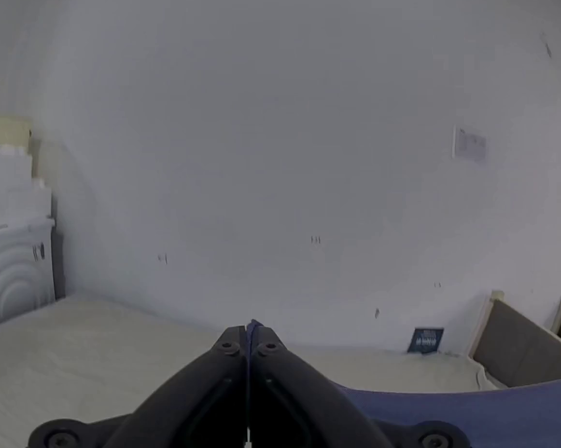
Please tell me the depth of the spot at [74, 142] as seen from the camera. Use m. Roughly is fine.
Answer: 1.07 meters, roughly.
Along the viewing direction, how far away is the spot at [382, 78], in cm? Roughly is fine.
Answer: Close to 100 centimeters.
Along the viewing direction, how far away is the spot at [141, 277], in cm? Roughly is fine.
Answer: Maybe 116 centimeters.
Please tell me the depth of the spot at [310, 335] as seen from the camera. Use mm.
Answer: Roughly 1165 millimeters.
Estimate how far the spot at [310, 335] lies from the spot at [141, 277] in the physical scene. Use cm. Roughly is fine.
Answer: I'd say 82 centimeters.
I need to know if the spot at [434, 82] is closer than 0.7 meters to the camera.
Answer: no
